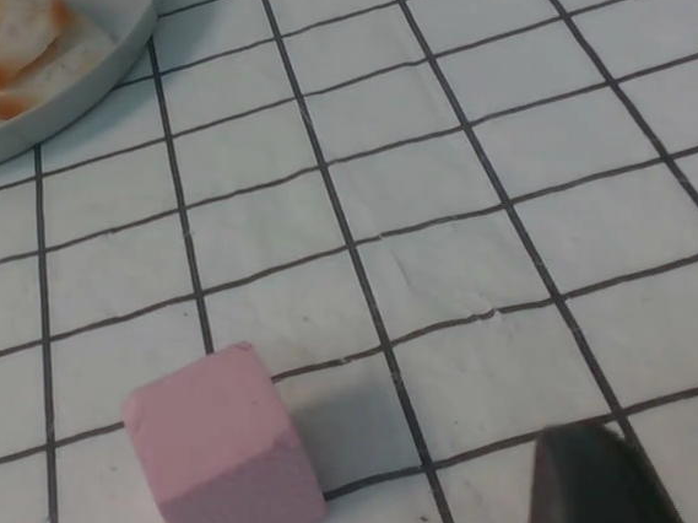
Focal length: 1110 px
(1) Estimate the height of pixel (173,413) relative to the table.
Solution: 3.6 centimetres
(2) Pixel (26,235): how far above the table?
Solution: 0.0 centimetres
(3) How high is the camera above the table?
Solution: 23.5 centimetres
